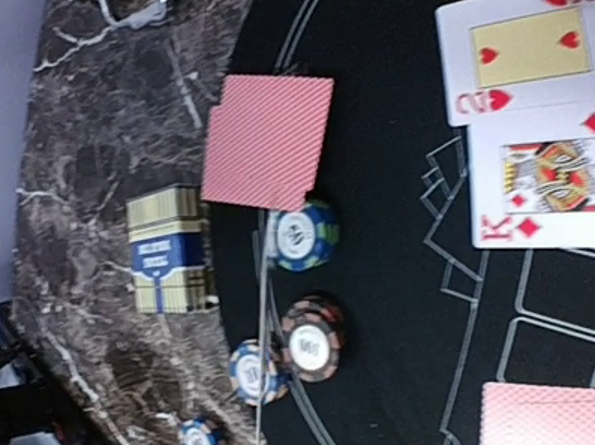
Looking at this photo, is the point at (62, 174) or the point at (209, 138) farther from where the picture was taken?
The point at (62, 174)
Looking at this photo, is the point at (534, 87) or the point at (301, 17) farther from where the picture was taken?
The point at (301, 17)
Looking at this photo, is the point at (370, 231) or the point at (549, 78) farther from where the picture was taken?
The point at (370, 231)
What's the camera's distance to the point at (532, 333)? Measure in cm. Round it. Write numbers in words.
Twenty-two centimetres
